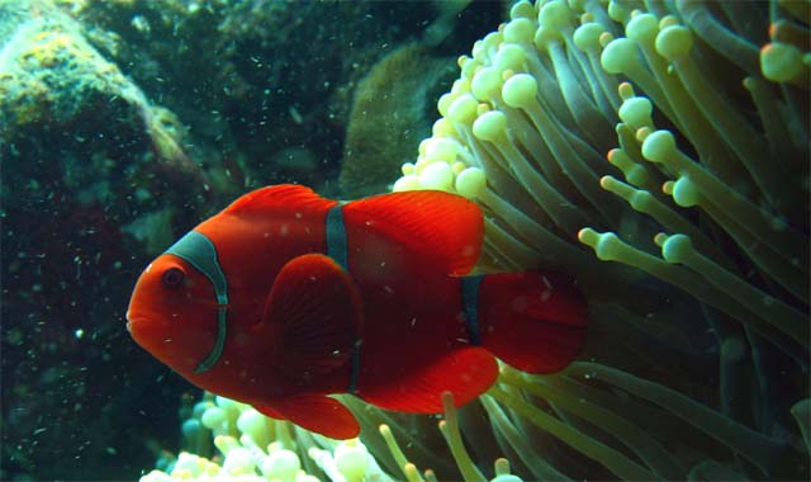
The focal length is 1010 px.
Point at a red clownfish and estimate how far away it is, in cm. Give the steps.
Location: (347, 307)
Opposite edges: (134, 299), (583, 315)
Size in the image = sqrt((583 - 134)^2 + (315 - 299)^2) = 449 px
Physical size: about 11.8 cm
Depth = focal length * physical size / size in the image = 1010 * 11.8 / 449 = 26.5 cm
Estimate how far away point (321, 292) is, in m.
0.252
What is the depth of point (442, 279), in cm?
26.9
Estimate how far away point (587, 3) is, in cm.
30.6
